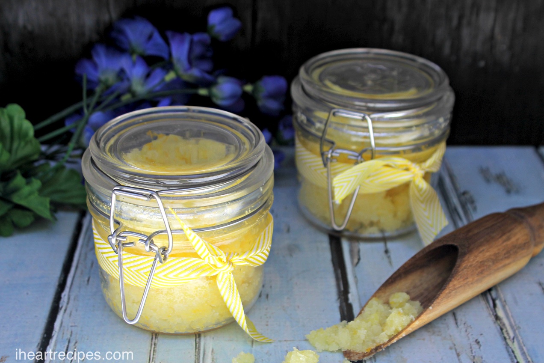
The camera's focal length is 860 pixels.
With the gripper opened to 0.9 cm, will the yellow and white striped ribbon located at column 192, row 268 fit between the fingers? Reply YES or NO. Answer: NO
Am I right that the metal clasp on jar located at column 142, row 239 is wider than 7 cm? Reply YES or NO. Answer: NO
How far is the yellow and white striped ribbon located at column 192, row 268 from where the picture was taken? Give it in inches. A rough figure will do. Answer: around 16 in
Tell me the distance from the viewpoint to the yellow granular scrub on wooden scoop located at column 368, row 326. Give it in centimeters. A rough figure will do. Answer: around 43 cm
